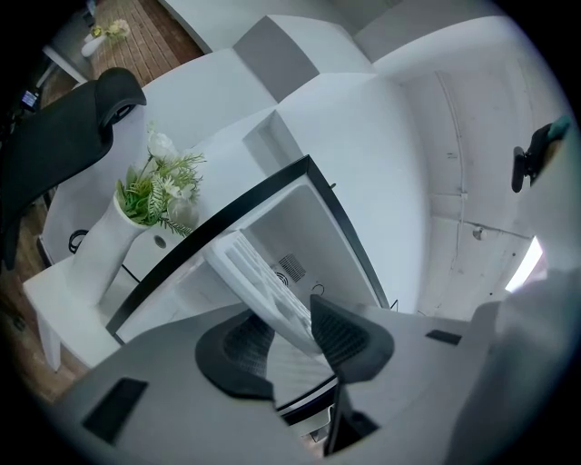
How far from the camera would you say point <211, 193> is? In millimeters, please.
533 mm
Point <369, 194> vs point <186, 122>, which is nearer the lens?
Point <186, 122>
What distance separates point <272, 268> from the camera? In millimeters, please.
365 mm
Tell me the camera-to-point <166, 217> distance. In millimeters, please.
153 mm
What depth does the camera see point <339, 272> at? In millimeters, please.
273 mm
